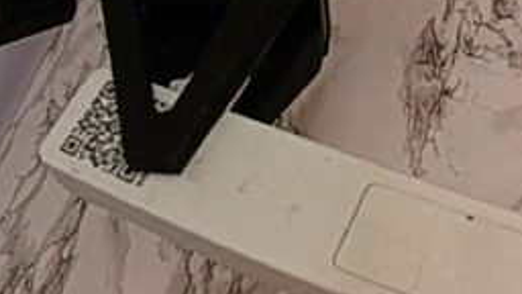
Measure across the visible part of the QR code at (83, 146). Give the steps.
Physical size ~ 1.6 cm
Opposite edges: (64, 153), (119, 135)
Size in the image = sqrt((119 - 64)**2 + (153 - 135)**2) = 58 px
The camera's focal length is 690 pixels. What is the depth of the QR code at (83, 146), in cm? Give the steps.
Distance = focal length * physical size / size in the image = 690 * 1.6 / 58 = 19.0 cm
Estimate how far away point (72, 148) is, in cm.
18.3
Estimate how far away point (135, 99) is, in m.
0.181
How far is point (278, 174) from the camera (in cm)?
16.9
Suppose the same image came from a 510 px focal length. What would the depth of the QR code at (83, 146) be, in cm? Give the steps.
Distance = focal length * physical size / size in the image = 510 * 1.6 / 58 = 14.1 cm
